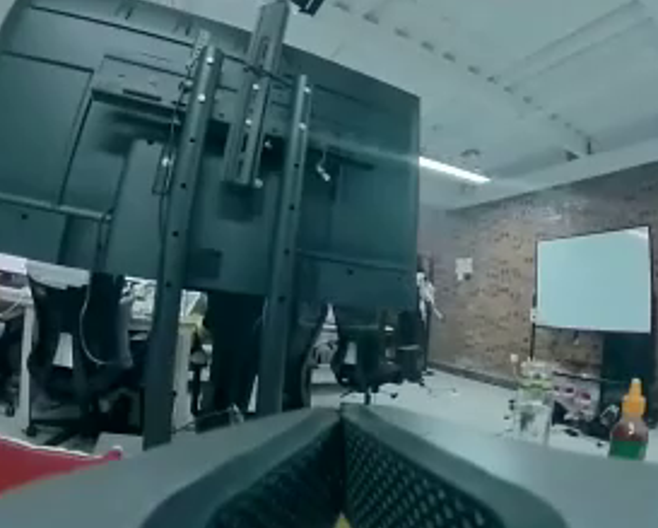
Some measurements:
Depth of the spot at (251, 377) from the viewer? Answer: 1652 millimetres, roughly.
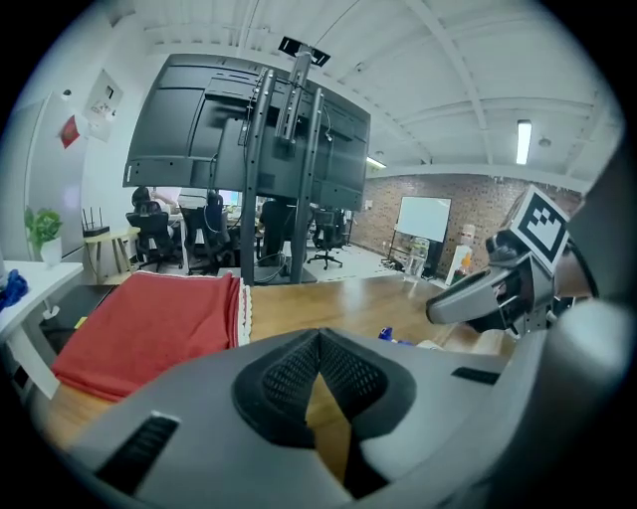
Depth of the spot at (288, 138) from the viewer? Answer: 534 millimetres, roughly.
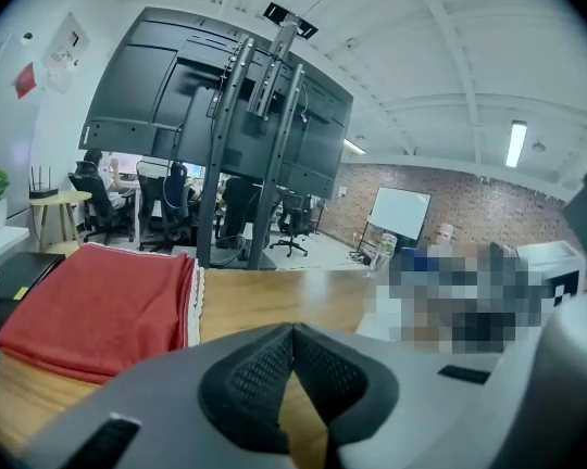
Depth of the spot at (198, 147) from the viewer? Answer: 536 millimetres, roughly.
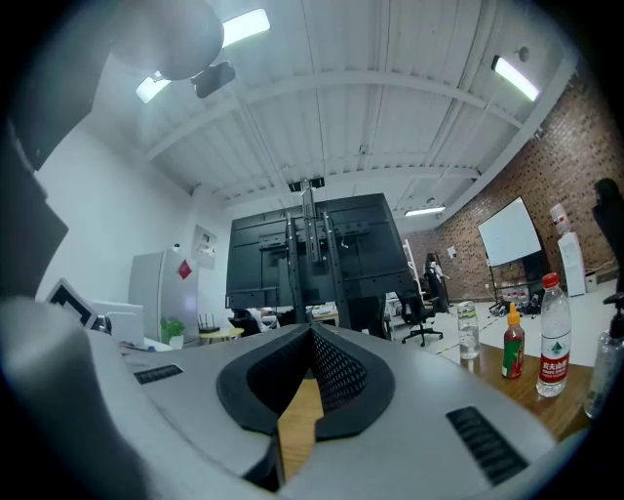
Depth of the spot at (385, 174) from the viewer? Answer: 2421 millimetres, roughly.
